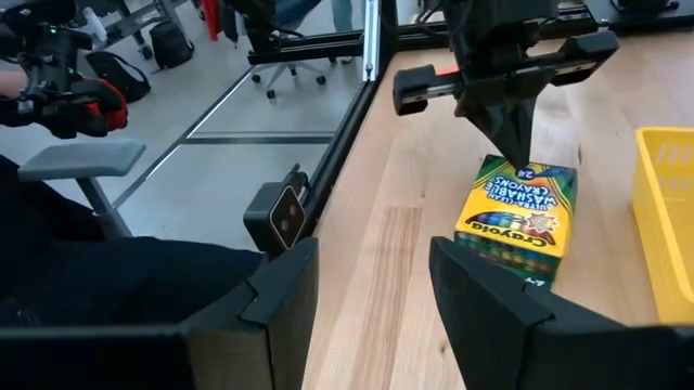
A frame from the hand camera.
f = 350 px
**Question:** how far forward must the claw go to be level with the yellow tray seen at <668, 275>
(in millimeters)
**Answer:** 66 mm

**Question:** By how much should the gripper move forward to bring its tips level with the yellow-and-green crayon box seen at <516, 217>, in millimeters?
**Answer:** 133 mm

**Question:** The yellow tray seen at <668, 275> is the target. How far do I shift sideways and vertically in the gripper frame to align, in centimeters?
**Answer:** 16.4 cm to the right, 5.2 cm down

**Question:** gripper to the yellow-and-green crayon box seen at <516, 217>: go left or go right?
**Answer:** Right

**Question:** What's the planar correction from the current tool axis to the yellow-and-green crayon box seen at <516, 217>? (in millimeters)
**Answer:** 112 mm to the right, 48 mm down

